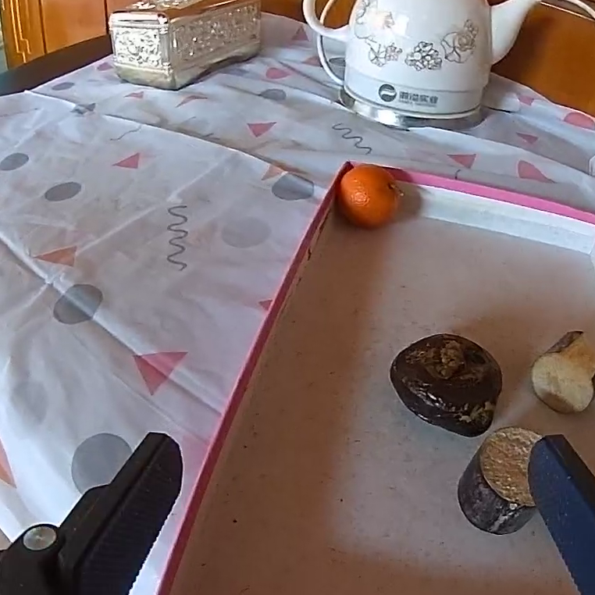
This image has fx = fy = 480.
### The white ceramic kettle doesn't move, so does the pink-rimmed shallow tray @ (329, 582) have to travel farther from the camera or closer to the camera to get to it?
farther

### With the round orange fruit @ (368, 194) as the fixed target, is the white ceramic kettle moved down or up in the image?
down

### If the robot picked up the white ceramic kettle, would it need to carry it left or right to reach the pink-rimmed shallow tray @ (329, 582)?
left

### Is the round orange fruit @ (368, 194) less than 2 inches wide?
yes

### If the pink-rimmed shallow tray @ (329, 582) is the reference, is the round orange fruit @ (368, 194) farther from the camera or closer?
farther

